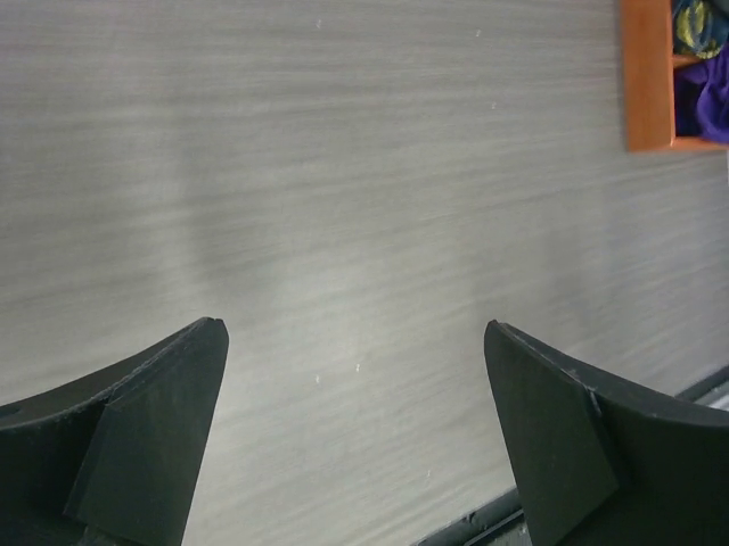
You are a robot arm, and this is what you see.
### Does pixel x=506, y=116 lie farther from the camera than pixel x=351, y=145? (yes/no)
Yes

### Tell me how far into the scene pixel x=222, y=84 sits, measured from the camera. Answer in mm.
299

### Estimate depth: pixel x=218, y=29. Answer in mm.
297

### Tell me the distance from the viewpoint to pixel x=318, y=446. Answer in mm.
345

